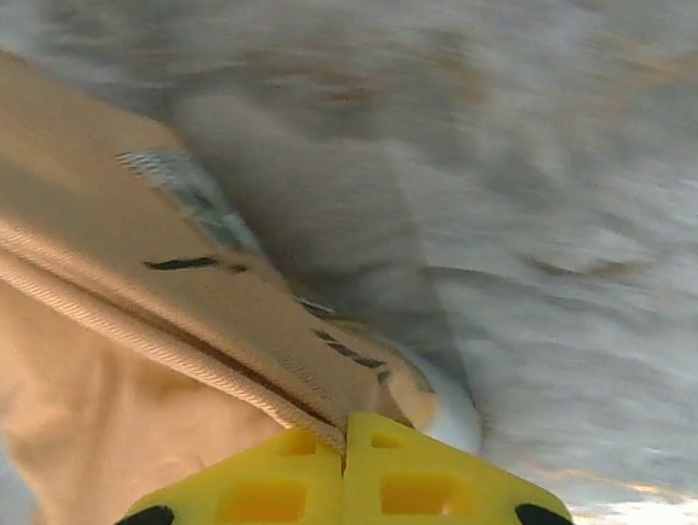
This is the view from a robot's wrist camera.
The camera is separated from the point at column 569, row 269 by 18.6 centimetres.
The straight-line distance between the point at column 273, row 219 and the point at column 697, row 454 is 18.4 centimetres.
Of the point at column 151, row 100 and the point at column 336, row 24, the more remote from the camera is the point at column 151, row 100.
From the lens, the point at column 697, row 454 is about 17.4 centimetres away.
The picture puts the point at column 273, row 219 at a depth of 26.0 centimetres.
